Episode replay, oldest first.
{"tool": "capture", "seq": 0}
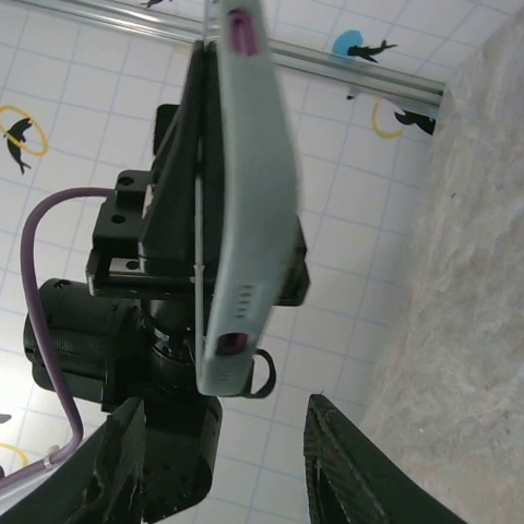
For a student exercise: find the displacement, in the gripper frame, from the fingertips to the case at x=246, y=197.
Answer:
The gripper-frame move from the fingertips to the case at x=246, y=197 is 0.2 cm to the right, 5.4 cm up and 1.1 cm back.
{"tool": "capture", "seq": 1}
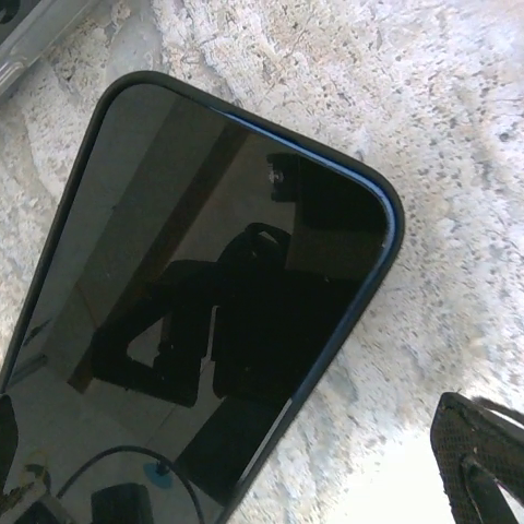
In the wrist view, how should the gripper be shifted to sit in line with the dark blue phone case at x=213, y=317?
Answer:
The in-plane displacement between the gripper axis and the dark blue phone case at x=213, y=317 amounts to 0.3 cm to the left and 1.7 cm up.
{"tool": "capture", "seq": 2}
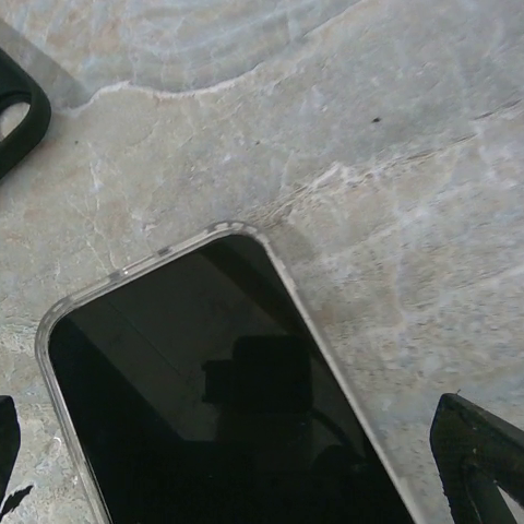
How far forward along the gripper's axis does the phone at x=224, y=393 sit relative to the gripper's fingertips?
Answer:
The axial distance from the jaws to the phone at x=224, y=393 is 1.7 cm.
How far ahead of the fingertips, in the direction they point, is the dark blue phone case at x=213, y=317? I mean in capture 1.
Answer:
Measured along the approach axis, the fingertips are short of the dark blue phone case at x=213, y=317 by 1.5 cm.
